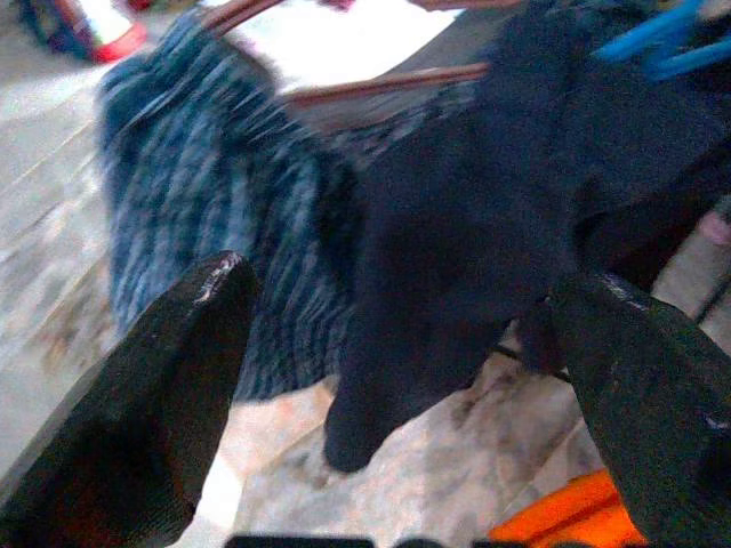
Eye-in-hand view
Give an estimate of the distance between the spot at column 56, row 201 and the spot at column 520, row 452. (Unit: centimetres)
116.0 cm

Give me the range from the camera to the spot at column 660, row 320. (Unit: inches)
2.8 in

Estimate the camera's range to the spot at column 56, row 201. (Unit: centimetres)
108.1 cm

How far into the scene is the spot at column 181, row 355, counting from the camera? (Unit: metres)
0.065 m

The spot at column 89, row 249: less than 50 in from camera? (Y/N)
Y

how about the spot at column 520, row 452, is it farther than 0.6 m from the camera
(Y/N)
Y

